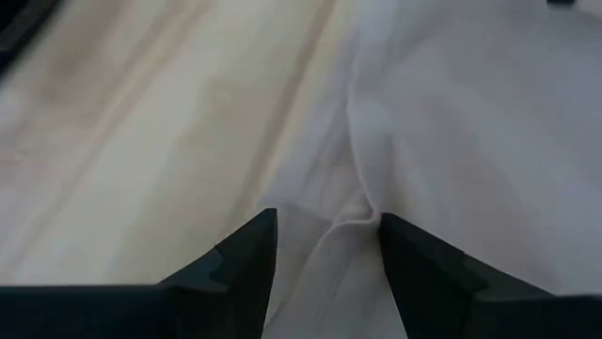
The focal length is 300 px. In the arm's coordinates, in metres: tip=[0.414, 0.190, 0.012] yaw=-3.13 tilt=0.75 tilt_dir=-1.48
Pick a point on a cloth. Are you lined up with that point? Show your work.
Cloth: at (450, 139)
Going straight down, the gripper lands at: (330, 226)
Error right in the picture ≈ 0.053 m
Error up in the picture ≈ 0.037 m
Picture right, in the arm's axes = (cos(yaw), sin(yaw)) = (cos(-3.13), sin(-3.13)) = (-1.000, -0.012)
Picture up, in the arm's axes = (-sin(yaw), cos(yaw)) = (0.012, -1.000)
Move = error right · picture right + error up · picture up = 0.053 · (-1.000, -0.012) + 0.037 · (0.012, -1.000) = (-0.053, -0.038) m
New position = tip + move = (0.414, 0.190) + (-0.053, -0.038) = (0.361, 0.152) m
Distance to move = √((-0.053)² + (-0.038)²) = 0.065 m
Lined up (within 0.02 m)? 0.065 ≥ 0.02, so no
